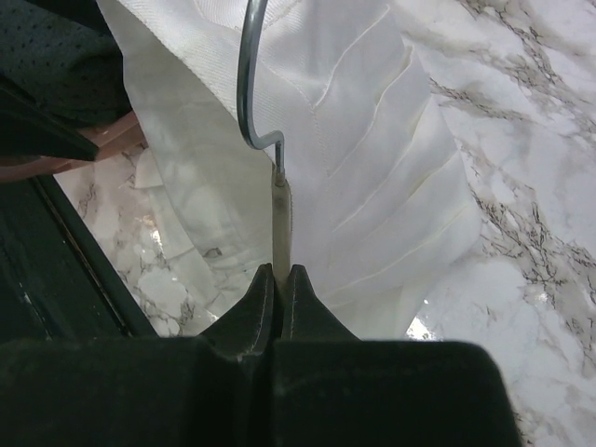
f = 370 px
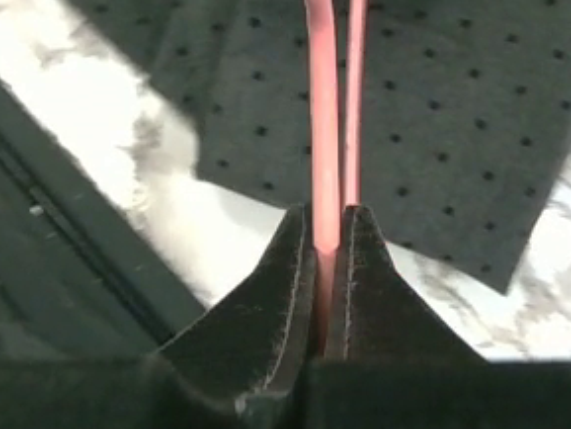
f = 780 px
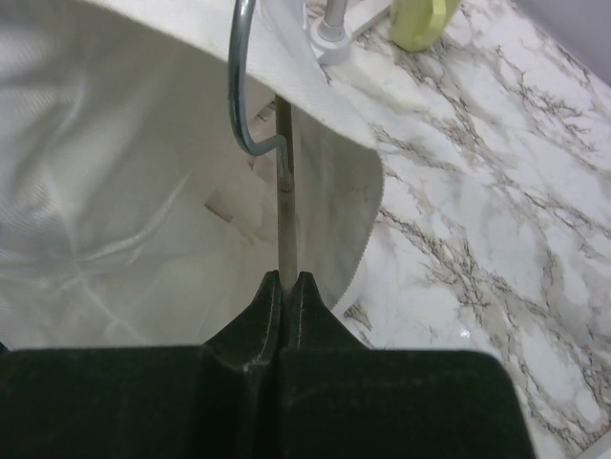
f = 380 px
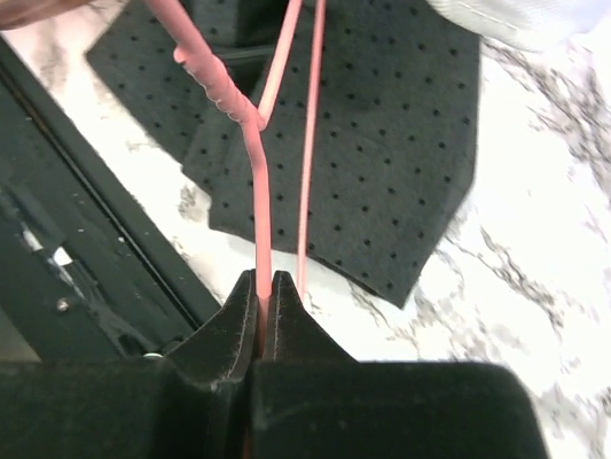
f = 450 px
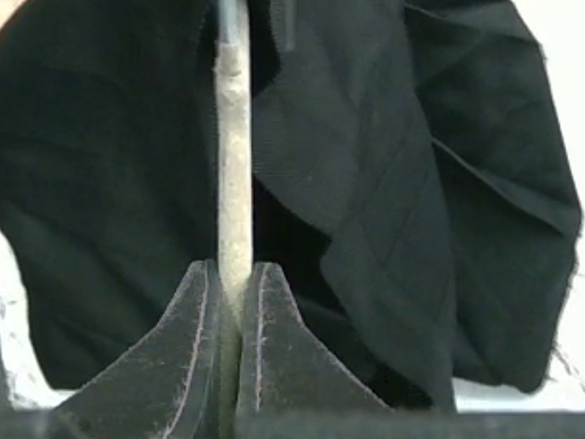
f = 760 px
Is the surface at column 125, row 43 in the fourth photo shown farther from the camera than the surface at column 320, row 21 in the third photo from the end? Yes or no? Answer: No.
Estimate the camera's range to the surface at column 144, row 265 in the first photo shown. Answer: 375 millimetres.
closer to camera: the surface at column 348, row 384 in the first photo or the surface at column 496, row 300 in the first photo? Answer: The surface at column 348, row 384 in the first photo.
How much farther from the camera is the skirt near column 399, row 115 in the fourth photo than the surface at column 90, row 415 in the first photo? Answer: 284 millimetres.
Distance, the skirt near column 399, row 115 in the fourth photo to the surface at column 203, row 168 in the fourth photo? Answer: 146 millimetres.
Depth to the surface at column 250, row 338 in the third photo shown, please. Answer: 84 millimetres.
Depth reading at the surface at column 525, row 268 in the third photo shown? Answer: 431 millimetres.
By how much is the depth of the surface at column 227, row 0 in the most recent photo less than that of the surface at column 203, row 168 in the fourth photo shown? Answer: 172 millimetres.
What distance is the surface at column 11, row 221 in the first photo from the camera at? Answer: 402 millimetres.
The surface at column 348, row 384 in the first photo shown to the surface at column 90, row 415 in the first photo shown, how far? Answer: 22 millimetres.
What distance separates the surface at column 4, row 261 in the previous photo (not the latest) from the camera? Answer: 381 millimetres.
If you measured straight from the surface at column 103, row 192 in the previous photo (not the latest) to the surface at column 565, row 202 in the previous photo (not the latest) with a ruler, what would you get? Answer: 390 millimetres.
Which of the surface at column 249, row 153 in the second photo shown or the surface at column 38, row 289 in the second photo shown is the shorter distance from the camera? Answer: The surface at column 249, row 153 in the second photo shown.
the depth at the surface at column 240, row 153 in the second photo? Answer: 336 millimetres.
